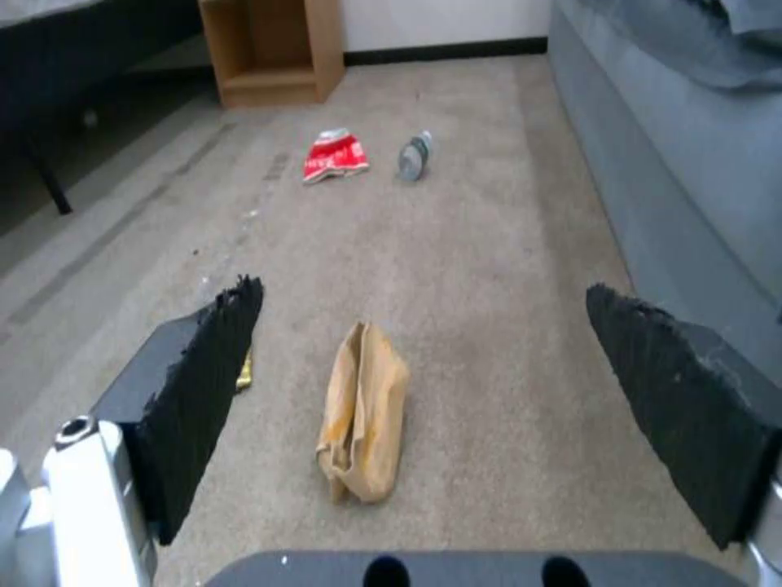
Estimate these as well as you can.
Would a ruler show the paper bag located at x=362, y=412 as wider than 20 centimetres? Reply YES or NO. NO
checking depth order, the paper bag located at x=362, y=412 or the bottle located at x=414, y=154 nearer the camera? The paper bag
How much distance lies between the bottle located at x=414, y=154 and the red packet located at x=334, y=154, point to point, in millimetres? 219 millimetres
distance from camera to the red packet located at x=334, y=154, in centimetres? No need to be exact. 101 centimetres
